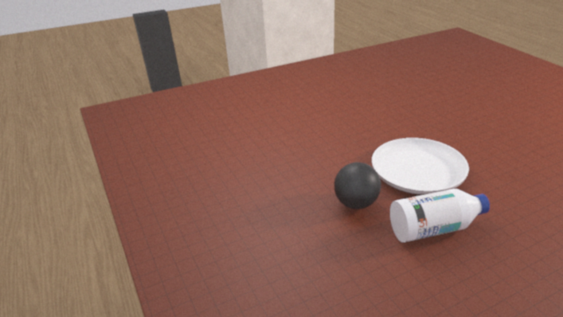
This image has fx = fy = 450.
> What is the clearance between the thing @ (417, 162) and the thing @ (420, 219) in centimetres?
3 cm
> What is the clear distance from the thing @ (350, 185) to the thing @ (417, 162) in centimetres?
3 cm
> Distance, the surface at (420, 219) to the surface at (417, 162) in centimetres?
22 cm
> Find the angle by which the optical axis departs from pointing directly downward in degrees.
57 deg
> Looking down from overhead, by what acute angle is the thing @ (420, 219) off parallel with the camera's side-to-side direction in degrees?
13 deg
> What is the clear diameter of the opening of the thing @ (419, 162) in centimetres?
16 cm
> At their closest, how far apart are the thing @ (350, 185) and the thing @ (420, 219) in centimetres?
3 cm
